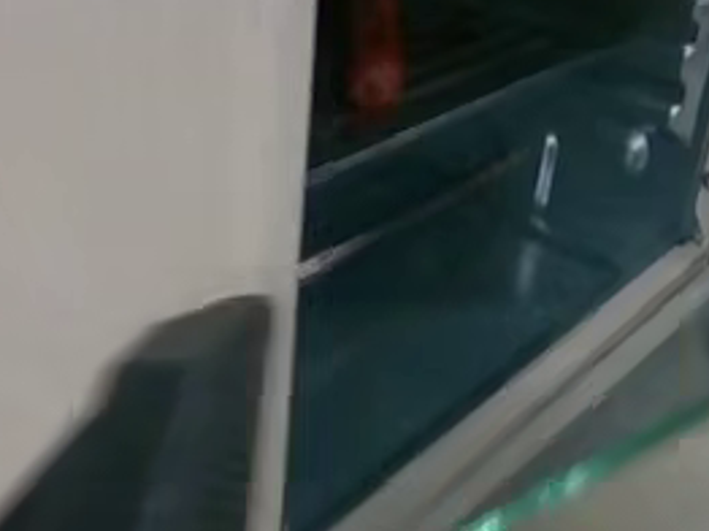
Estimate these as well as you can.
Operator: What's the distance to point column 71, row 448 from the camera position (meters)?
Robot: Point column 71, row 448 sits about 0.076 m away.
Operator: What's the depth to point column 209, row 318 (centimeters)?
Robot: Somewhere near 9.9 cm.
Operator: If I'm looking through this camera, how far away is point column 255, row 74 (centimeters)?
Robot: The depth is 14.0 cm.
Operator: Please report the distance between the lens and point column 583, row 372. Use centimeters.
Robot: 31.2 cm or so.
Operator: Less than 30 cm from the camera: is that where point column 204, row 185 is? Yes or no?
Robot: yes
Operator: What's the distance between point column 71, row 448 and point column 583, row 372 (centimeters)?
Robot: Around 25.2 cm.
